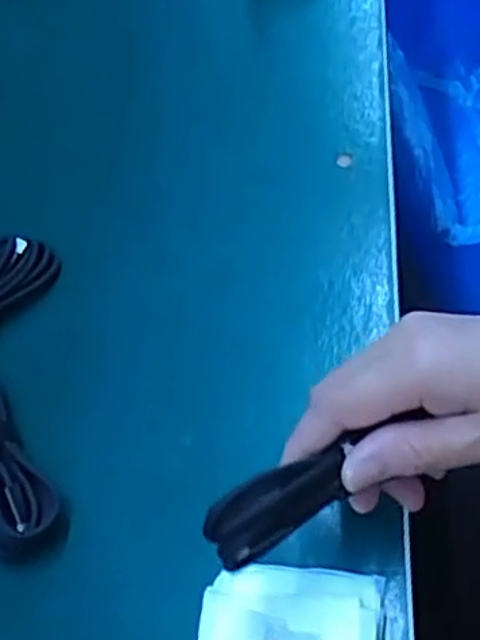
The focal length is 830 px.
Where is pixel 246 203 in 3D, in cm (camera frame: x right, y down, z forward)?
(0.5, -7.5, 52.6)

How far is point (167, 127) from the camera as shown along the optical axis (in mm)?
596

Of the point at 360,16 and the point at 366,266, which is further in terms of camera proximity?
the point at 360,16

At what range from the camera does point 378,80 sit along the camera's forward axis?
535 millimetres

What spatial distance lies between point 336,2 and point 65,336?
32.0 cm

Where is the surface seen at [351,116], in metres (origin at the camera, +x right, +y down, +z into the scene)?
(0.074, -0.134, 0.531)

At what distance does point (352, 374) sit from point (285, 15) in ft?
1.222

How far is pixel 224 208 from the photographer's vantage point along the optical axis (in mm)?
529

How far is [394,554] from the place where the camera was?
1.247ft

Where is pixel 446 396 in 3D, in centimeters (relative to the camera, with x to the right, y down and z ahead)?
(7.9, 2.9, 31.1)

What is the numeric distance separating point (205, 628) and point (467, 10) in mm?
1408

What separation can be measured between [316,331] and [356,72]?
0.201 metres

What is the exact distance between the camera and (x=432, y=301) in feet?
3.771

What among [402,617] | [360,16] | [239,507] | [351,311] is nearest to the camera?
[239,507]

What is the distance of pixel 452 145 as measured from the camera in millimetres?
1511

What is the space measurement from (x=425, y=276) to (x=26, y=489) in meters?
0.796

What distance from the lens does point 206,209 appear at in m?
0.535

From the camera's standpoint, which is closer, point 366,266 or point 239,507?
point 239,507

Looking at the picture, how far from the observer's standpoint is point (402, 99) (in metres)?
1.209

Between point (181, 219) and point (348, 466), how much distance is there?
0.845 feet

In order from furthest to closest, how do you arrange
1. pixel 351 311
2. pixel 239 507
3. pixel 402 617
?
pixel 351 311
pixel 402 617
pixel 239 507

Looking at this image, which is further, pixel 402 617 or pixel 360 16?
pixel 360 16

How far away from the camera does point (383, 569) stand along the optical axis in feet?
1.243
